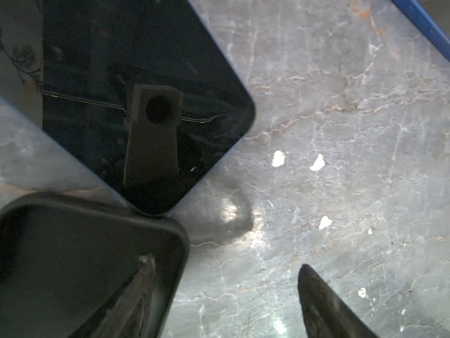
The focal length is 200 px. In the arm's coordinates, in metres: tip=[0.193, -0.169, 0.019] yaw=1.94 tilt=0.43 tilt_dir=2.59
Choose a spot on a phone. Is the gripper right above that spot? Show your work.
Phone: at (109, 63)
Where the gripper would land: (212, 253)
Gap right in the image ~ -0.040 m
Gap up in the image ~ 0.088 m
Image right, in the arm's axes = (cos(yaw), sin(yaw)) = (cos(1.94), sin(1.94)) = (-0.361, 0.933)
Image up, in the arm's axes = (-sin(yaw), cos(yaw)) = (-0.933, -0.361)
Move = gap right * image right + gap up * image up = -0.040 * (-0.361, 0.933) + 0.088 * (-0.933, -0.361) = (-0.068, -0.069) m
Target = tip + move = (0.193, -0.169) + (-0.068, -0.069) = (0.125, -0.238) m
Distance to move = sqrt((-0.068)**2 + (-0.069)**2) = 0.097 m
Lined up (within 0.02 m)? 0.097 >= 0.02, so no
